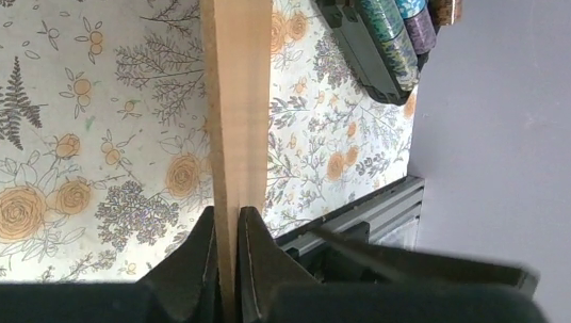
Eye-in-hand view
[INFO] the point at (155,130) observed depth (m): 0.374
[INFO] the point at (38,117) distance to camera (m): 0.294
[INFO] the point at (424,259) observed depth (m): 0.269
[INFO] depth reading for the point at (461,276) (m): 0.252
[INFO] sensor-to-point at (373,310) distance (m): 0.034
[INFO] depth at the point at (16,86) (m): 0.278
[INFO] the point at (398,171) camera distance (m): 0.783
